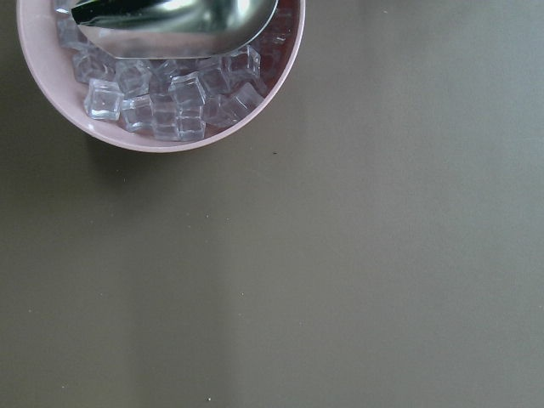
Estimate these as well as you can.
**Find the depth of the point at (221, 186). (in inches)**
Roughly 14.3in

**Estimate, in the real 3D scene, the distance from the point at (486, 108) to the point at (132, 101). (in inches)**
Roughly 12.2in

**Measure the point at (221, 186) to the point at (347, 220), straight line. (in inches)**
Roughly 4.7in

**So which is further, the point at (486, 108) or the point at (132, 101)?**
The point at (486, 108)

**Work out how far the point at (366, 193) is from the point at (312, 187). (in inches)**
Roughly 2.0in

